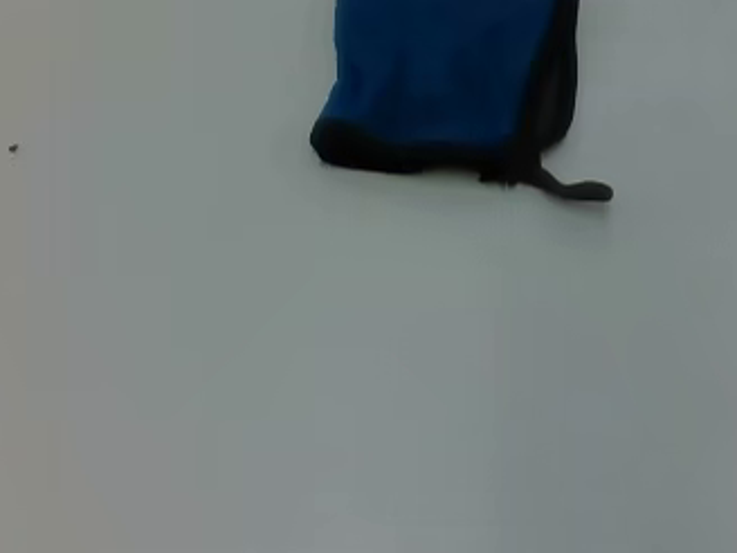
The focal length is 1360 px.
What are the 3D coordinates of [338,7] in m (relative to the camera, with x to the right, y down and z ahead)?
(-0.013, -0.119, 0.606)

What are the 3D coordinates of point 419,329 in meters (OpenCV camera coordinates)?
(0.020, 0.021, 0.537)

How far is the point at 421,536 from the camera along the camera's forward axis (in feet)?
1.624

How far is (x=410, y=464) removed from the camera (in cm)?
50.9

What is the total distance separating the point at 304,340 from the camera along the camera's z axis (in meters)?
0.537

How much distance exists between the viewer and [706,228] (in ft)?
1.817

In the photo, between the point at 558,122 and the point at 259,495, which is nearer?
the point at 259,495

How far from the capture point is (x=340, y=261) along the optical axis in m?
0.554

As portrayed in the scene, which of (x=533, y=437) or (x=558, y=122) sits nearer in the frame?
(x=533, y=437)

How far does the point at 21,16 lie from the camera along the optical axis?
2.046 feet

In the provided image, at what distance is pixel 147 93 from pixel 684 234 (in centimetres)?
23.8

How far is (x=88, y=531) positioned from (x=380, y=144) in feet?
0.630

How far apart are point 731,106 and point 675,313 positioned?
10.7 cm

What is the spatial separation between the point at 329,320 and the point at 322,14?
157mm

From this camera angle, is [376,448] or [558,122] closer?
[376,448]

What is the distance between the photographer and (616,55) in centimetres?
60.0

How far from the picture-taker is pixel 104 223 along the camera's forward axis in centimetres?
56.8

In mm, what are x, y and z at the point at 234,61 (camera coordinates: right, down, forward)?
(-59, -95, 606)

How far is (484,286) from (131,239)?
0.145m

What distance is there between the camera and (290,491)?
1.662ft

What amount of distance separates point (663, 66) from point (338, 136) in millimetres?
150
